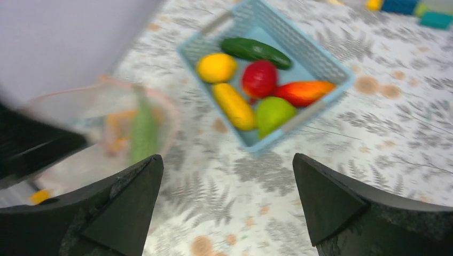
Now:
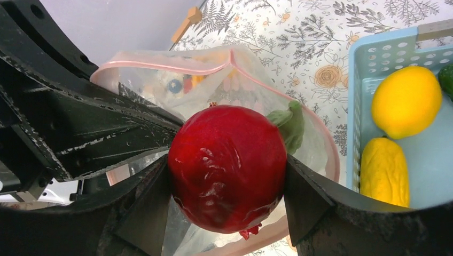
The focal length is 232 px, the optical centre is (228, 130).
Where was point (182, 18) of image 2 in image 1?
[91, 83]
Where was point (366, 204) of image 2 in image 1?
on the gripper
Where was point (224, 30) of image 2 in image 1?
hidden
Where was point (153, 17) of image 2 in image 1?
[60, 83]
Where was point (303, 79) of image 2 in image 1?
[205, 128]
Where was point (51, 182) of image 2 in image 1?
out of view
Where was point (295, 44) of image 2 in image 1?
[195, 102]
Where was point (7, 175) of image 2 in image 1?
out of view
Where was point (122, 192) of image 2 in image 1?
on the gripper
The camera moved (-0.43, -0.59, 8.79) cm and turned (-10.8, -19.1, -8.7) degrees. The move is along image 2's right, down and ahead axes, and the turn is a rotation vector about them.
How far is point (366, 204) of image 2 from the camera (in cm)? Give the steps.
In image 1: it moves with the camera, so can't triangulate
Depth: about 6.8 cm
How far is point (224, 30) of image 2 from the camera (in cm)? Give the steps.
In image 1: hidden, so can't triangulate
Depth: about 51.4 cm
